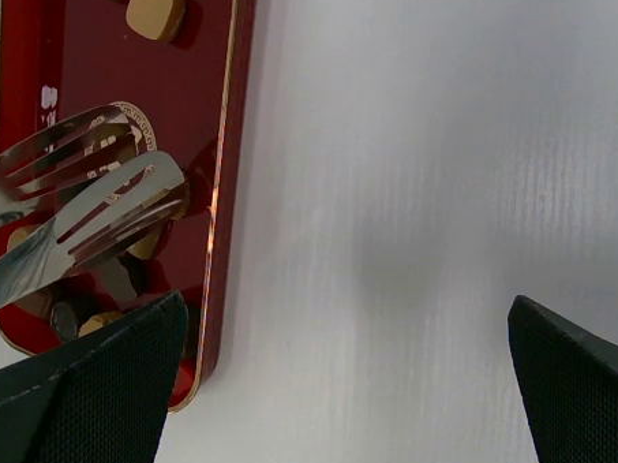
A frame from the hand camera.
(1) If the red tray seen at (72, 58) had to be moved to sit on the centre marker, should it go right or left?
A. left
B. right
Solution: B. right
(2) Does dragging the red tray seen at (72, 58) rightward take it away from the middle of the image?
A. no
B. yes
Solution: A. no
